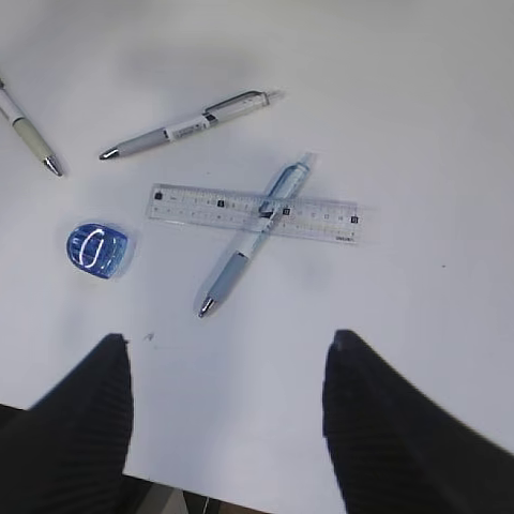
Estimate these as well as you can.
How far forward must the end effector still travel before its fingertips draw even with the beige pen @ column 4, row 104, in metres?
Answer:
0.325 m.
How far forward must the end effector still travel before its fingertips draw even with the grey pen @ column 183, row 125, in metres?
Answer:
0.304 m.
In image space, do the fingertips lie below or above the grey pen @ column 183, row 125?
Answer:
Below.
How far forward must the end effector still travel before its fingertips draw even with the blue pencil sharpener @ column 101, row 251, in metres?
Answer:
0.249 m.
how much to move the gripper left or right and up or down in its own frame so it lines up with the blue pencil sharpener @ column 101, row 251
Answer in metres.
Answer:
0.086 m left / 0.095 m down.
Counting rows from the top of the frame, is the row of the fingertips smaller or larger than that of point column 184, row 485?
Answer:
Smaller.
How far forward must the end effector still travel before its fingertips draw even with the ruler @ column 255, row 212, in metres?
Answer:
0.267 m.
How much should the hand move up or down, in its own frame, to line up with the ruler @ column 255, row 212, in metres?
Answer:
0.073 m down.
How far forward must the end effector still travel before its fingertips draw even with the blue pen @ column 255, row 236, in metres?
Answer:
0.255 m.
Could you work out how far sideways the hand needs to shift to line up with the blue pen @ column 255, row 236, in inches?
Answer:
1.1 in right.
